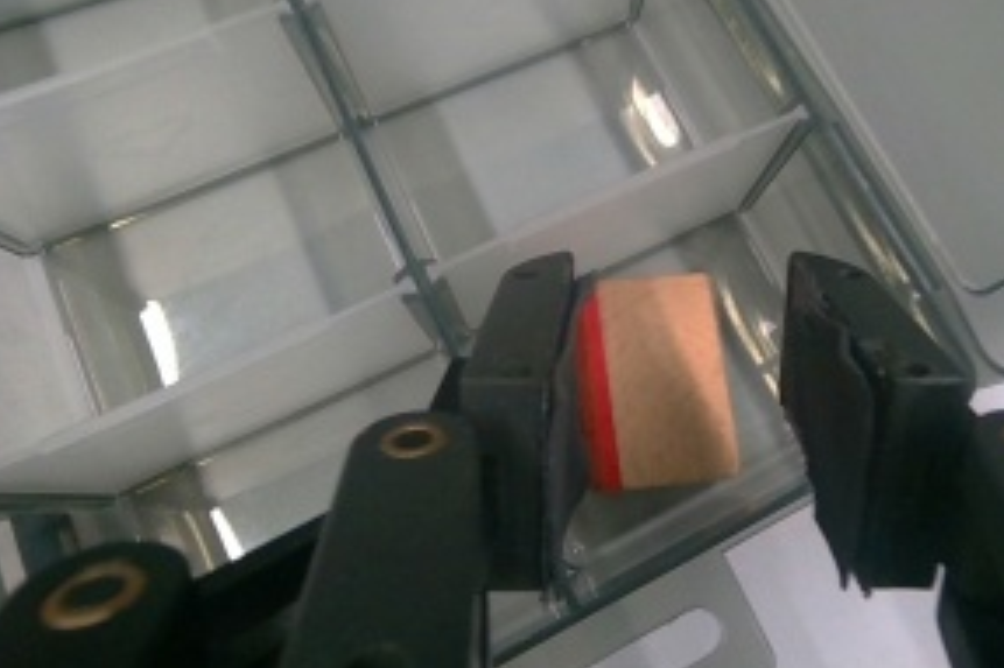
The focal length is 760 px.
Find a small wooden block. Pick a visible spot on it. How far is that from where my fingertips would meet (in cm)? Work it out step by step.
Where the fingertips would meet: pixel (678, 310), depth ~ 11.2 cm
Small wooden block: pixel (652, 375), depth ~ 9.1 cm
Forward = object depth - fingertip depth = 9.1 - 11.2 = -2.1 cm
Right of the fingertips ~ -0.5 cm
Down from the fingertips ~ 0.7 cm
Distance = sqrt(forward**2 + right**2 + down**2) = sqrt((-2.1)**2 + (-0.5)**2 + 0.7**2) = 2.3 cm
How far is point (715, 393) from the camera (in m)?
0.092
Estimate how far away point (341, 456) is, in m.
0.134
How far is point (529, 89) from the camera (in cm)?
15.8
